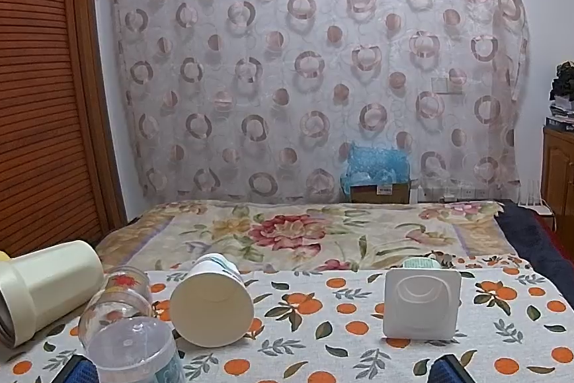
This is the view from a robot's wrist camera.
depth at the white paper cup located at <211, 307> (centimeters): 33.6
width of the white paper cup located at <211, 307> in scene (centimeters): 6.9
